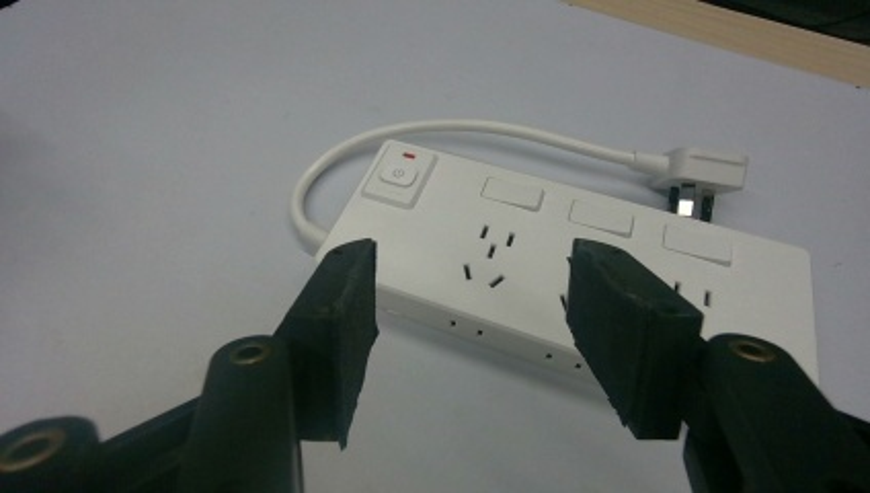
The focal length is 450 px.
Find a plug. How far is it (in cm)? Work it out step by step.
Pixel: (704, 173)
Endpoints: (659, 175), (735, 190)
Span in pixels = √((735 − 659)² + (190 − 175)²) = 77 px
Real span ≈ 3.7 cm
Distance from the camera = focal length × real span ÷ span in pixels = 450 × 3.7 ÷ 77 = 21.6 cm
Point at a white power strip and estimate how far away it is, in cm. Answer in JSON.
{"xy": [472, 224], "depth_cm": 21.3}
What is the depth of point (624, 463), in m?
0.18
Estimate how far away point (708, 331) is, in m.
0.18
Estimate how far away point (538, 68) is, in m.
0.31
